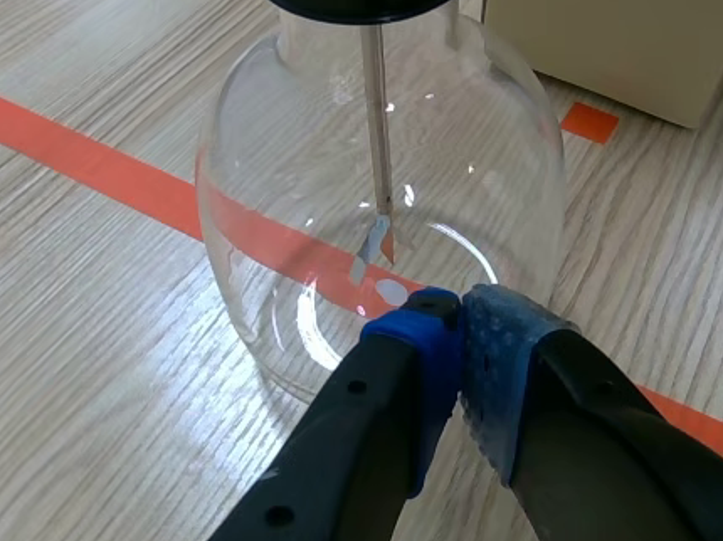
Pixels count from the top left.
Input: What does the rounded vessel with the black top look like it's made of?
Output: Clear glass or plastic
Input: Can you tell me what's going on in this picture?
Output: A black gripper with blue tips is held in front of a rounded transparent vessel with a black top and a thin rod hanging inside, standing on a surface marked with orange-red tape.
Input: The foil leaves at (x=379, y=241): less than 10cm from camera?
Output: no
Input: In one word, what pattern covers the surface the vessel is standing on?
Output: Woodgrain
